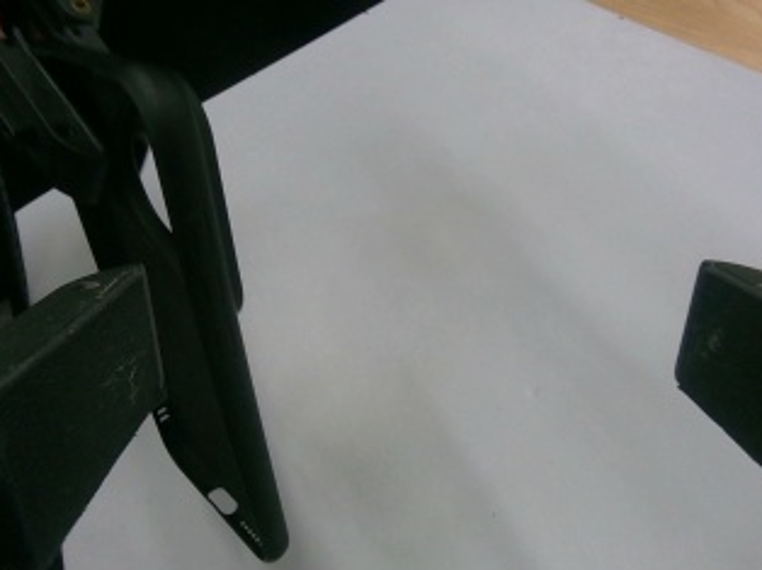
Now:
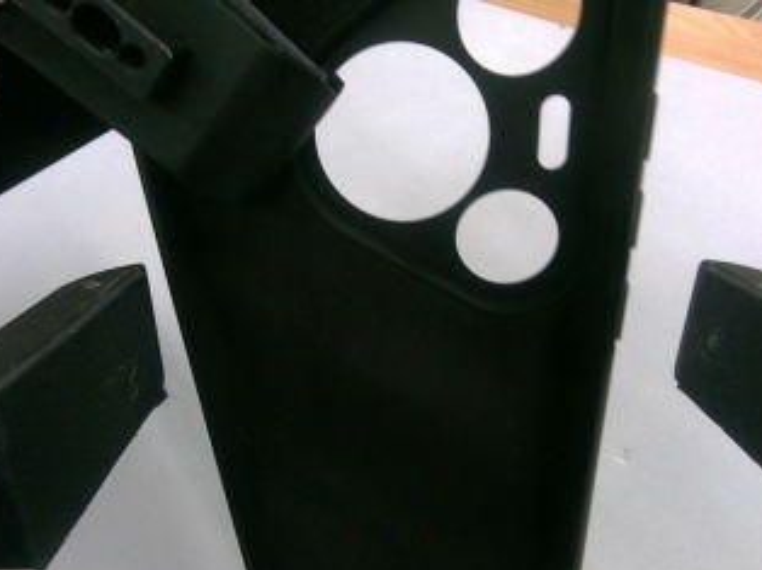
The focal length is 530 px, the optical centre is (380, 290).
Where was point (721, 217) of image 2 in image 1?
[695, 212]
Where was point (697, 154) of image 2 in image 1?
[698, 152]
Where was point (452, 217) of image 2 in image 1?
moved
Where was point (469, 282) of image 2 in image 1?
moved
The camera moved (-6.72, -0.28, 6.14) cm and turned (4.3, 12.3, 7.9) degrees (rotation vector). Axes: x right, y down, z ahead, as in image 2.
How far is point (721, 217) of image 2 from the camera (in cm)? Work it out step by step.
In image 1: (695, 212)
Lens distortion: small
With the camera's turn undone = (695, 212) rotated by (-4.3, -12.3, -7.9) degrees = (545, 227)
Parallax in x = 545 - 721 = -176 px
Pixels from centre = 545 - 380 = 165 px
Depth = (focal length * move right - pixels from centre * move ahead) / parallax = (530 * (-6.72) - 165 * 6.14) / (-176) = (-3561.6 - 1013.1) / (-176) = -4574.7 / (-176) = 26.0 cm
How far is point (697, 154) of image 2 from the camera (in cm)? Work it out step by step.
In image 1: (698, 152)
Lens distortion: small
With the camera's turn undone = (698, 152) rotated by (-4.3, -12.3, -7.9) degrees = (539, 174)
Parallax in x = 539 - 697 = -158 px
Pixels from centre = 539 - 380 = 159 px
Depth = (focal length * move right - pixels from centre * move ahead) / parallax = (530 * (-6.72) - 159 * 6.14) / (-158) = (-3561.6 - 976.26) / (-158) = -4537.86 / (-158) = 28.7 cm
